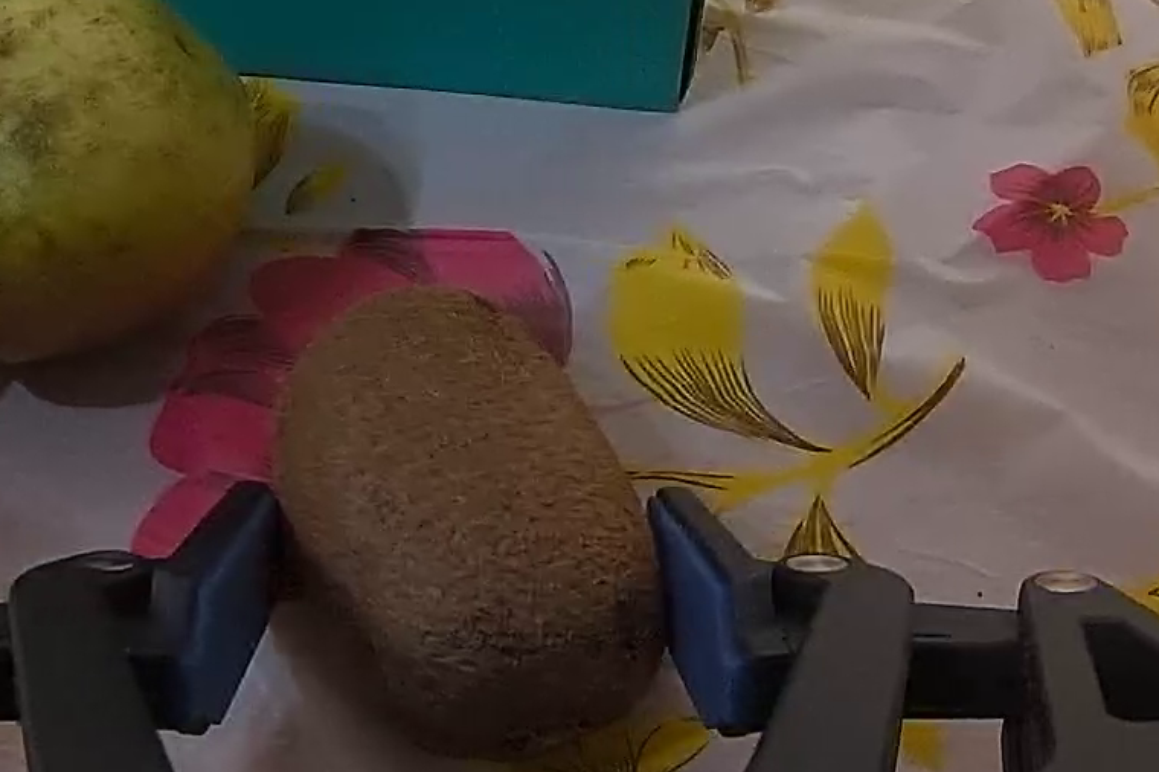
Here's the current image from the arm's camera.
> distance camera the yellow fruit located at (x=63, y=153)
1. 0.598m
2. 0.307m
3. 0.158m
3
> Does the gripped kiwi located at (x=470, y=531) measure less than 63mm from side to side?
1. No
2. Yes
2
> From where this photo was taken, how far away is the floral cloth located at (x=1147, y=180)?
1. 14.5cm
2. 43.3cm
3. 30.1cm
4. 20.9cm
4
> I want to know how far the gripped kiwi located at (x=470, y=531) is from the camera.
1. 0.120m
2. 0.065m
1
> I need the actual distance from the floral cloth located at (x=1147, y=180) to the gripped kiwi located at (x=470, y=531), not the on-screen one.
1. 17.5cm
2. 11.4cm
1
